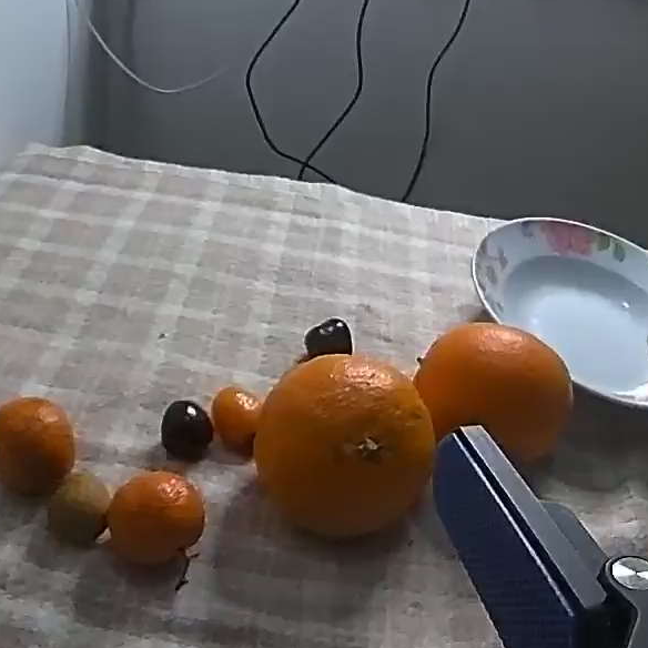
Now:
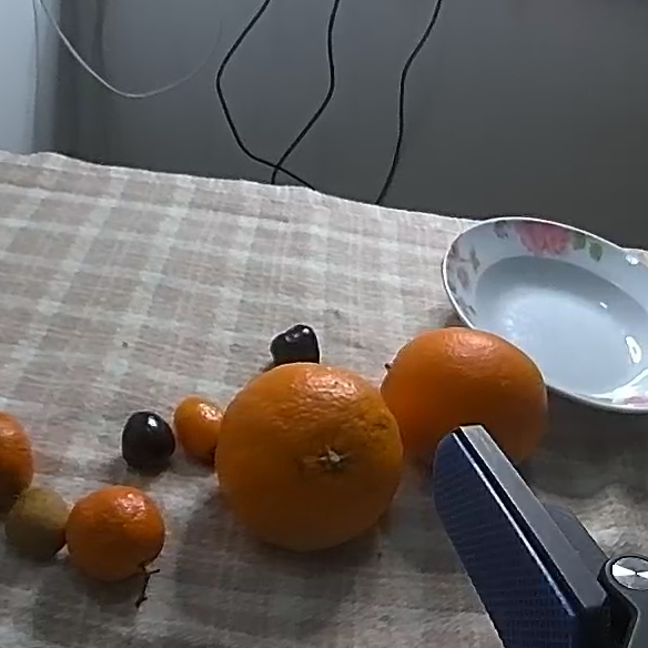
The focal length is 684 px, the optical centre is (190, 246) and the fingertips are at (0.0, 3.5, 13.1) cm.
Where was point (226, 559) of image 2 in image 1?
[262, 545]
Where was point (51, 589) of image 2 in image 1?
[91, 573]
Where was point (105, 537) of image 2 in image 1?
[146, 522]
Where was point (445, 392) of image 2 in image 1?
[476, 385]
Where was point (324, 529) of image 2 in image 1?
[358, 516]
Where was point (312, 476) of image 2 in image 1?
[348, 464]
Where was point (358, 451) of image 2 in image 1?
[393, 440]
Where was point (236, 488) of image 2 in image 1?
[273, 475]
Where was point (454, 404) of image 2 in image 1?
[484, 397]
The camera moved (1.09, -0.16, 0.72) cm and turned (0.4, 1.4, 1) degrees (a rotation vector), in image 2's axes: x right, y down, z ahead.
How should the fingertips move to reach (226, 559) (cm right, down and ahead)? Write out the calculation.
Same point in image 1: (262, 545)
Lens distortion: too large to triangulate
Estimated depth ≈ 25.0 cm
Right of the camera ≈ 1.4 cm
Down from the camera ≈ 12.4 cm
From the fingertips = (right, down, depth) − fingertips = (1.4, 12.4, 25.0) − (0.0, 3.5, 13.1) = (1.4, 8.9, 11.9) cm
Between the fingers? no
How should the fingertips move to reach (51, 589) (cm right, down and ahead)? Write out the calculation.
Same point in image 1: (91, 573)
Lens distortion: too large to triangulate
Estimated depth ≈ 23.2 cm
Right of the camera ≈ -5.3 cm
Down from the camera ≈ 13.0 cm
From the fingertips = (right, down, depth) − fingertips = (-5.3, 13.0, 23.2) − (0.0, 3.5, 13.1) = (-5.3, 9.5, 10.1) cm
Between the fingers? no
